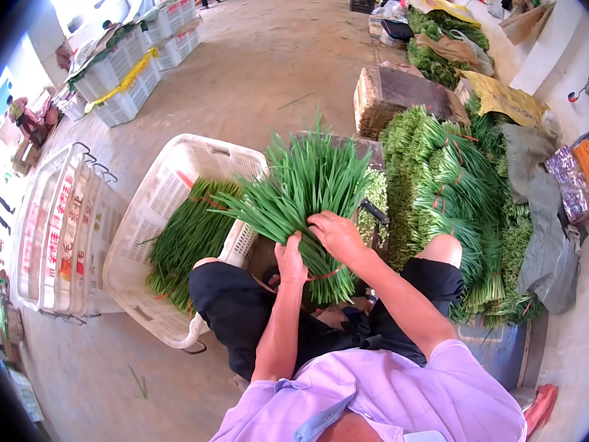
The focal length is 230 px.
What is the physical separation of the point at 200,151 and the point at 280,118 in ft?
1.848

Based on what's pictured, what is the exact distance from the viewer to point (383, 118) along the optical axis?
1014 mm

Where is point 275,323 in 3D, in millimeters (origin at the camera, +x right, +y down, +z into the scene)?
(-45, 223, 455)

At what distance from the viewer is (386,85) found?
950mm

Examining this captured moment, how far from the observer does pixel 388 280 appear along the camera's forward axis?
0.407 m

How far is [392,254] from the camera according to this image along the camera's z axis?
34.66 inches

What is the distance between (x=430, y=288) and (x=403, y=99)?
3.024 feet

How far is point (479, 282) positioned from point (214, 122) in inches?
65.61

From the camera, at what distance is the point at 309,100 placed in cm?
128.8

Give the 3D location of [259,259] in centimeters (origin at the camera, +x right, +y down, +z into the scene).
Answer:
(-14.6, 15.5, 90.6)

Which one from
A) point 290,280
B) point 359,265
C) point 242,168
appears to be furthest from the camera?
point 242,168

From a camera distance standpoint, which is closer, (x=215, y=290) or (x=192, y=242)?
(x=215, y=290)

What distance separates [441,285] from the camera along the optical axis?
446 millimetres

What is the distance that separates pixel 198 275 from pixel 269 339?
20.7cm

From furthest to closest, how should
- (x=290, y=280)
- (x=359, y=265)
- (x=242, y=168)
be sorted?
1. (x=242, y=168)
2. (x=290, y=280)
3. (x=359, y=265)

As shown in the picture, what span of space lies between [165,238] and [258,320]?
25.59 inches

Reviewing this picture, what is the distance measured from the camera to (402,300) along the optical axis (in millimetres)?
385

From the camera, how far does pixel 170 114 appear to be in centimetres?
134.4

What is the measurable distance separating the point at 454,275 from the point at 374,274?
0.780 feet

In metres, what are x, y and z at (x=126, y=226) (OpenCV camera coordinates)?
(-0.632, 0.018, 0.672)

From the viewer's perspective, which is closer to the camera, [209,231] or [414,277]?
[414,277]

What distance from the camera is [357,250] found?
17.01 inches

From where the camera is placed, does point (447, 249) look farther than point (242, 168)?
No
